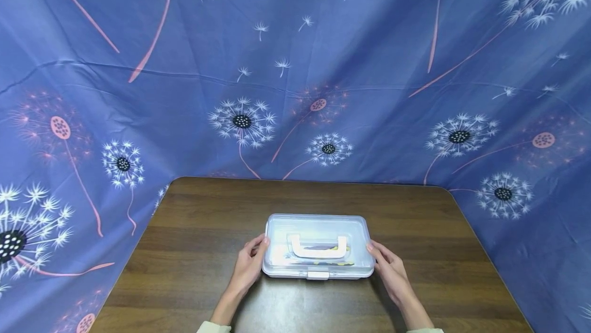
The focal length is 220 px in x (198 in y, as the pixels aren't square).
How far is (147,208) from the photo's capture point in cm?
64.3

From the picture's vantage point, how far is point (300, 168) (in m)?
0.756

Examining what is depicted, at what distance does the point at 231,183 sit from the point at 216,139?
0.231 meters

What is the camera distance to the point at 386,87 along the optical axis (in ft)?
1.686

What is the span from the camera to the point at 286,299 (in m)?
0.537

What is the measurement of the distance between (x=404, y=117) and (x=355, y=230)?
0.357 metres

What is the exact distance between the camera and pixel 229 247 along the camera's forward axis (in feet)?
2.025

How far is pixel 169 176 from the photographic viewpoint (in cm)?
73.0

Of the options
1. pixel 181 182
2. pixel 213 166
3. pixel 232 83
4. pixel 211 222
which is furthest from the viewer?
pixel 181 182

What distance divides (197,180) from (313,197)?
1.445 feet

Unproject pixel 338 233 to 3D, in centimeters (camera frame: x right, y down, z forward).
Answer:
(10.5, 18.2, 53.8)

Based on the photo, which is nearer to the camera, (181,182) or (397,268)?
(397,268)

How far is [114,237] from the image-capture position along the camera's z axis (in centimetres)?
51.4

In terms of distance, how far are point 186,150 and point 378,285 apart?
2.257ft

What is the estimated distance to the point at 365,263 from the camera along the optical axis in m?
0.520

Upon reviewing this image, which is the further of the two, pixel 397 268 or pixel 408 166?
pixel 408 166

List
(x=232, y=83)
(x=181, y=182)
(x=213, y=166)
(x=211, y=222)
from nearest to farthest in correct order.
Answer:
(x=232, y=83), (x=211, y=222), (x=213, y=166), (x=181, y=182)

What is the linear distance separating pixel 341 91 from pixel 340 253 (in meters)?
0.425

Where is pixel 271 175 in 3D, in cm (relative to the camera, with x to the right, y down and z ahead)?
(-8.6, 3.4, 79.3)

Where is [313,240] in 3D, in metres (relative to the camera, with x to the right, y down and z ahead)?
(0.044, 0.198, 0.529)

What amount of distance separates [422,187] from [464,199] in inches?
5.11

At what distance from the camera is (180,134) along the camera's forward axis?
609mm
